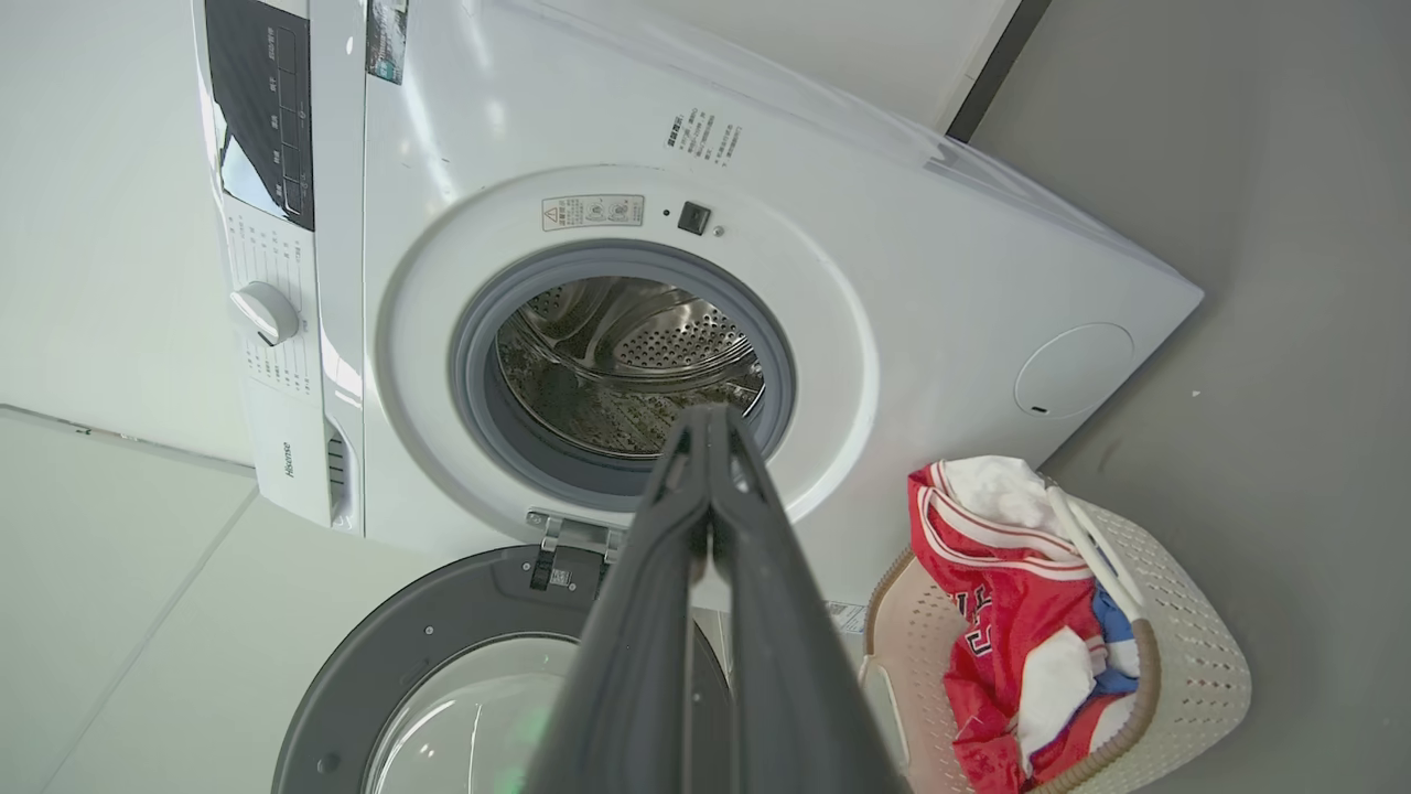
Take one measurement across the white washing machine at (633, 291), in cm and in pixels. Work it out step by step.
True size ~ 82.9 cm
Edges: (224, 246), (1154, 350)
Size in pixels = sqrt((1154 - 224)**2 + (350 - 246)**2) = 936 px
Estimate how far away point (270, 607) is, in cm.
117.5
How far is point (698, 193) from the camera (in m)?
0.419
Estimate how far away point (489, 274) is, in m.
0.459
